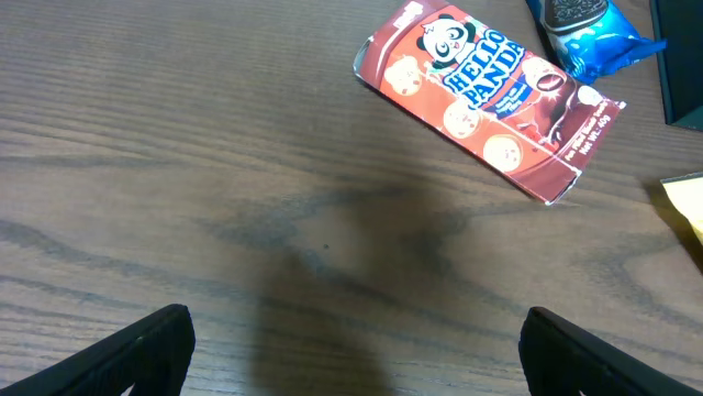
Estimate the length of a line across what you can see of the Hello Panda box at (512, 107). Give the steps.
Real size ≈ 13.7 cm
Endpoints: (384, 25), (590, 157)
Size in pixels = √((590 − 384)² + (157 − 25)²) = 245 px
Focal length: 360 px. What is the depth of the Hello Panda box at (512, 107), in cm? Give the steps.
Distance from the camera = focal length × real size ÷ size in pixels = 360 × 13.7 ÷ 245 = 20.1 cm
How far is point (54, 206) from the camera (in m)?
0.20
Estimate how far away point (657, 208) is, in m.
0.22
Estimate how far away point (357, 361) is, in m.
0.18
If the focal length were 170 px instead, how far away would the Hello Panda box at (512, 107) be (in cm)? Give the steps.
Distance from the camera = focal length × real size ÷ size in pixels = 170 × 13.7 ÷ 245 = 9.5 cm
